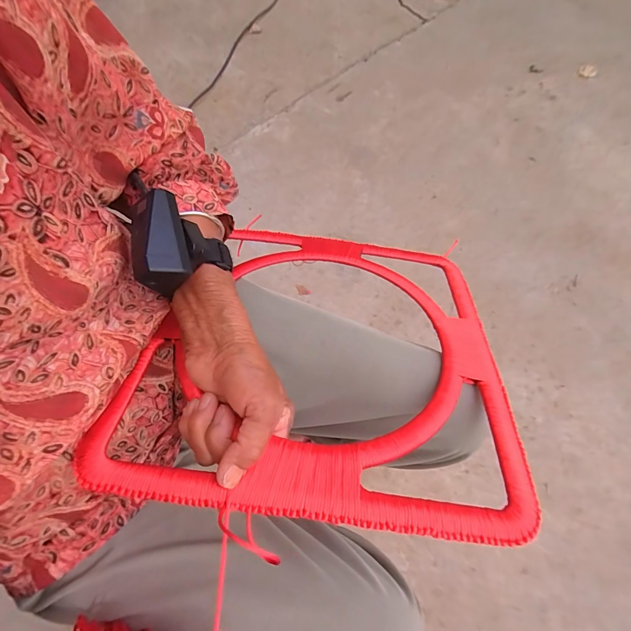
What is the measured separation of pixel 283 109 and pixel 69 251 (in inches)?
43.46

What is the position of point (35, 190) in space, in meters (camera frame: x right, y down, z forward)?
(-0.157, -0.070, 0.195)

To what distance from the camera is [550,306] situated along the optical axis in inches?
31.92

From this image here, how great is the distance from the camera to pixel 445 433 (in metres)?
0.314

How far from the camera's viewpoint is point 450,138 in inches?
40.04

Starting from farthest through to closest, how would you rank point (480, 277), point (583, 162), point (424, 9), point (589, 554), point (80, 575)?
1. point (424, 9)
2. point (583, 162)
3. point (480, 277)
4. point (589, 554)
5. point (80, 575)

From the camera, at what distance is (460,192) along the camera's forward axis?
3.055 ft

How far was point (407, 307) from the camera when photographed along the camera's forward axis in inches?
32.43

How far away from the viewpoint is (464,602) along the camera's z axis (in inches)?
24.48

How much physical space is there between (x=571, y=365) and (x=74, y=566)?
90.5cm

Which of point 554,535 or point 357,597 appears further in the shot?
point 554,535

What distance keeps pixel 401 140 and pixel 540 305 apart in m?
0.617

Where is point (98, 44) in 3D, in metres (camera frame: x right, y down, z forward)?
(-0.147, -0.183, 0.235)

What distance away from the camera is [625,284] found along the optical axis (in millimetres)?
825

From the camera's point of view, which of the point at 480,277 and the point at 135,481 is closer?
the point at 135,481

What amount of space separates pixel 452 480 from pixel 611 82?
1308 mm

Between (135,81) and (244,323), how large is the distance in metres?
0.203

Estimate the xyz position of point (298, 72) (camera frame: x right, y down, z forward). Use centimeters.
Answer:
(-6.3, -89.5, 127.4)

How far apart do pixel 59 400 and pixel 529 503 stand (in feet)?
1.066

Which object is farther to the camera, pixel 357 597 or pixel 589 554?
pixel 589 554

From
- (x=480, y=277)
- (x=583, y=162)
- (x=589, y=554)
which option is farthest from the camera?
(x=583, y=162)

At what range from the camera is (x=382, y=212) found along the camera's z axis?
941 mm

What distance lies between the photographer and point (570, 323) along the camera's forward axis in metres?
0.796
